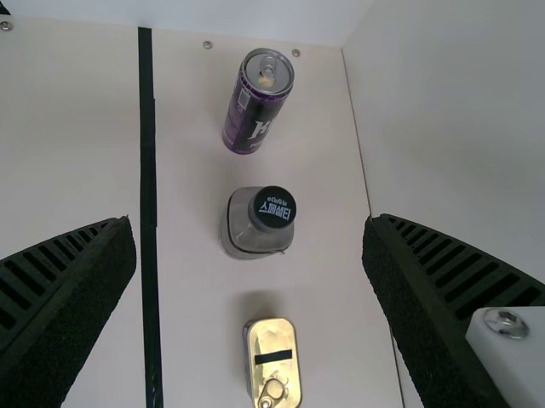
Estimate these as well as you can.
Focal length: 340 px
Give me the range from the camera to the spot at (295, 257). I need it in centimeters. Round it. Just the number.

45

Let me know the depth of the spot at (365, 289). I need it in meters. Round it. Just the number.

0.47

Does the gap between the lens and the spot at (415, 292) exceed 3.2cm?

yes

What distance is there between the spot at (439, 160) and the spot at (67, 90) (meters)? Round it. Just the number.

0.47

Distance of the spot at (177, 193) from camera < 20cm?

no

